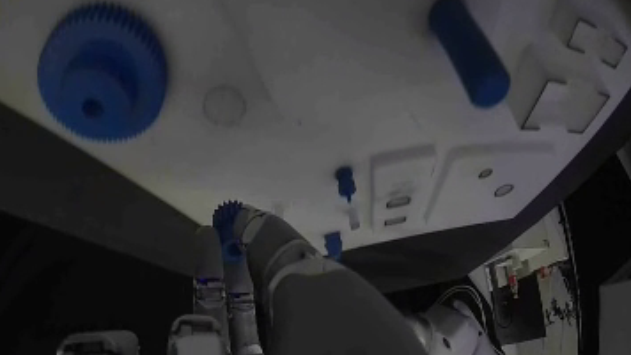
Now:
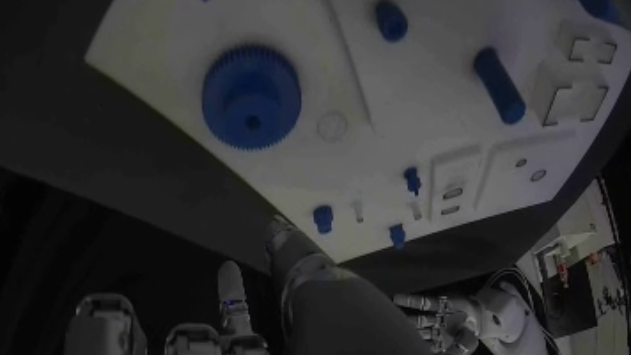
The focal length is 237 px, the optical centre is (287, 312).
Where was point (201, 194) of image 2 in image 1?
[84, 193]
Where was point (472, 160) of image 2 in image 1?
[423, 164]
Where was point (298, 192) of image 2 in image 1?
[198, 191]
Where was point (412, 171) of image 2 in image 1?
[345, 171]
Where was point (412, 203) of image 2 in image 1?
[348, 210]
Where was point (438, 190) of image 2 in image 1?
[380, 197]
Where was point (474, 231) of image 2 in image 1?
[423, 244]
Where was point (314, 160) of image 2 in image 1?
[208, 152]
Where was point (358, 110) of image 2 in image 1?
[258, 84]
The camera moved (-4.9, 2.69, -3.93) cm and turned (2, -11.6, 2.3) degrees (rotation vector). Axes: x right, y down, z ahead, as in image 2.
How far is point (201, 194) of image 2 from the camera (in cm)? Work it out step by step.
In image 1: (84, 193)
Lens distortion: too large to triangulate
Depth by eye ≈ 20.7 cm
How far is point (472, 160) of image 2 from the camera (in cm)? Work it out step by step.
In image 1: (423, 164)
Lens distortion: too large to triangulate
Depth by eye ≈ 17.0 cm
